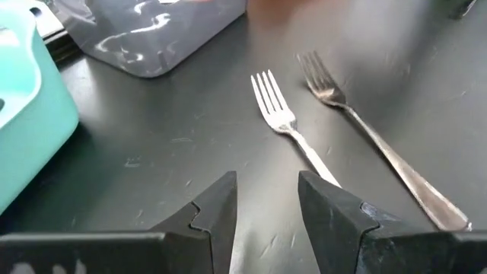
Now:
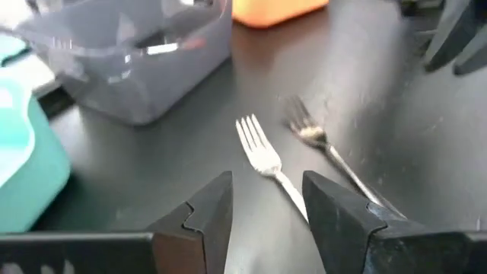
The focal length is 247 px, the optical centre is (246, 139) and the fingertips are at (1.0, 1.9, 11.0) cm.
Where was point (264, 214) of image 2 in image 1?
[277, 171]
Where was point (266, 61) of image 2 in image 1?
[283, 20]
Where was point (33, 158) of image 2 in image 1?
[38, 101]
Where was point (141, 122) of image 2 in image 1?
[149, 74]
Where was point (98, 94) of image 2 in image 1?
[107, 43]
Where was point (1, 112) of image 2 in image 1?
[2, 48]
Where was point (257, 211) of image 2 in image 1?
[269, 167]
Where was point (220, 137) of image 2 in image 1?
[234, 92]
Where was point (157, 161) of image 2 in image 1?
[166, 114]
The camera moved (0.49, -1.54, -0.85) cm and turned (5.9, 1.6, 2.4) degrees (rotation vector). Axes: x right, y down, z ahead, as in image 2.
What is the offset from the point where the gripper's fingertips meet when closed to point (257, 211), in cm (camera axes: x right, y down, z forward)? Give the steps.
Match in image 1: (269, 167)
Lens distortion: small
Without the rotation = (269, 167) rotated by (-5.9, -1.6, -2.4) degrees = (264, 192)
Disparity in y = 192 − 211 = -19 px
Pixels from centre = 192 − 139 = 53 px
Depth = (focal length × move down − pixels from centre × move ahead) / disparity = (247 × (-1.54) − 53 × (-0.85)) / (-19) = (-380.38 − (-45.05)) / (-19) = -335.33 / (-19) = 17.6 cm
Right of the camera = (x − centre x) × depth / focal length = (257 − 246) × 17.6 / 247 = 0.8 cm
Down from the camera = (y − centre y) × depth / focal length = (211 − 139) × 17.6 / 247 = 5.1 cm
From the fingertips = (right, down, depth) − fingertips = (0.8, 5.1, 17.6) − (1.0, 1.9, 11.0) = (-0.2, 3.2, 6.6) cm
Would closing now pinch that exact spot? no
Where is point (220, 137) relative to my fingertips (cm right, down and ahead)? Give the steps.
Match in image 1: (234, 92)
Lens distortion: small
Without the rotation = (234, 92) rotated by (-5.9, -1.6, -2.4) degrees = (226, 119)
Disparity in y = 119 − 137 = -18 px
Pixels from centre = 119 − 139 = -20 px
Depth = (focal length × move down − pixels from centre × move ahead) / disparity = (247 × (-1.54) − (-20) × (-0.85)) / (-18) = (-380.38 − 17) / (-18) = -397.38 / (-18) = 22.1 cm
Right of the camera = (x − centre x) × depth / focal length = (220 − 246) × 22.1 / 247 = -2.3 cm
Down from the camera = (y − centre y) × depth / focal length = (137 − 139) × 22.1 / 247 = -0.2 cm
From the fingertips = (right, down, depth) − fingertips = (-2.3, -0.2, 22.1) − (1.0, 1.9, 11.0) = (-3.3, -2.1, 11.1) cm
Would closing now pinch that exact spot? no
